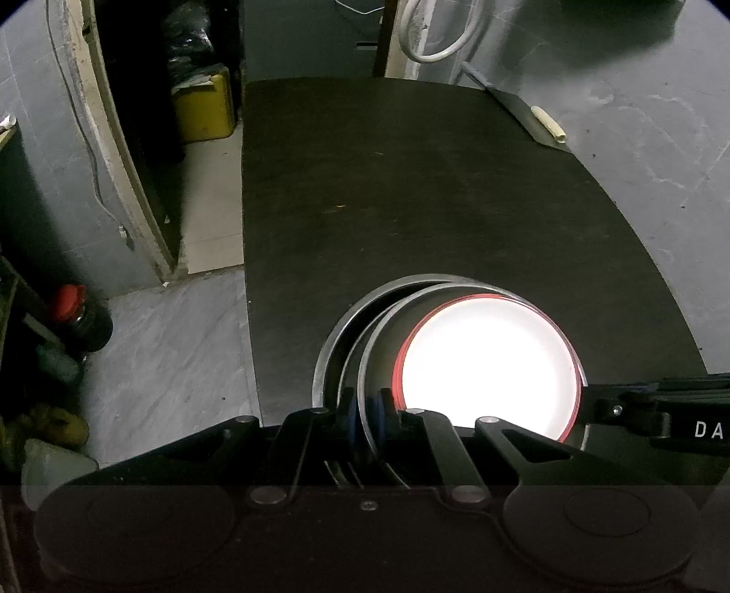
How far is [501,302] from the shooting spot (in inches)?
6.49

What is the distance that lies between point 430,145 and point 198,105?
56.36 inches

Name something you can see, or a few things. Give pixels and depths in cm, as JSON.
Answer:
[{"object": "wider steel plate", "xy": [329, 346], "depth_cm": 19.0}, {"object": "steel bowl", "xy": [388, 346], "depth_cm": 16.6}, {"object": "white bowl", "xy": [488, 365], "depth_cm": 15.7}, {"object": "black tabletop", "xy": [411, 182], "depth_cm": 31.8}]

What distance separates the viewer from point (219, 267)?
1112 millimetres

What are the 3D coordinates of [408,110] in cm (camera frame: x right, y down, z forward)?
(5.2, -27.7, 40.3)

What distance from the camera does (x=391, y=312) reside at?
0.17 meters

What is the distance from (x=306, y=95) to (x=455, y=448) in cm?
46.8

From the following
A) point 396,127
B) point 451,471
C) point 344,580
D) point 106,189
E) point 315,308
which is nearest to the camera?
point 344,580

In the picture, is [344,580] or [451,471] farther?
[451,471]

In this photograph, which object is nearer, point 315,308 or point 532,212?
point 315,308

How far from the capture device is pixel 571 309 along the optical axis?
27.2 centimetres

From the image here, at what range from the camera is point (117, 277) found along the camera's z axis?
3.024 feet

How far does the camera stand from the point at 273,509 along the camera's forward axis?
0.172 ft

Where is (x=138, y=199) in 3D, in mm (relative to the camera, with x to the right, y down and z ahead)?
(-642, -319, 752)

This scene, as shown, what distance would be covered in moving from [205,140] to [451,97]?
146.4 centimetres

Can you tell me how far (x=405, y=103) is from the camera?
1.357 ft

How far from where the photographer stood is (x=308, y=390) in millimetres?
205

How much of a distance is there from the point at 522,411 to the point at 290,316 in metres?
0.16
